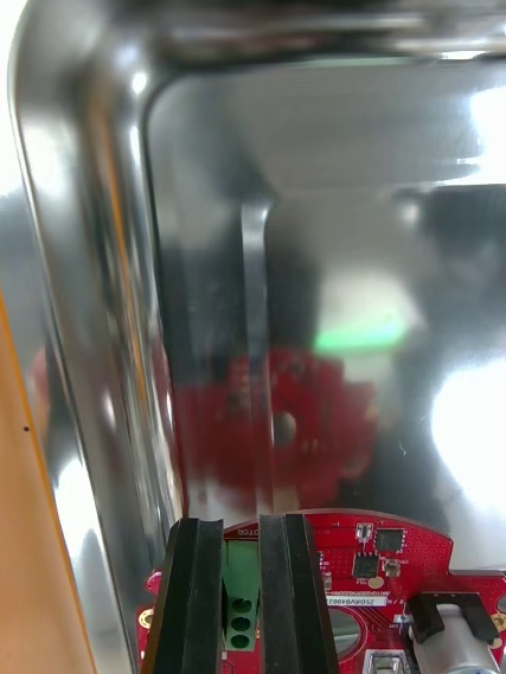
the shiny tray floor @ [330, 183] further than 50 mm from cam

yes

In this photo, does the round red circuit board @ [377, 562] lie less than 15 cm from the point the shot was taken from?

yes

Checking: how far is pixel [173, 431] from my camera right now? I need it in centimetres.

around 14.2 cm

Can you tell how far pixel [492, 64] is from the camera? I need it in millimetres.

around 109 mm

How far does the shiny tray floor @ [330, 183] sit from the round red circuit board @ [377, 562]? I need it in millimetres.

around 91 mm

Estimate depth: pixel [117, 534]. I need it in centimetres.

around 13.4 cm

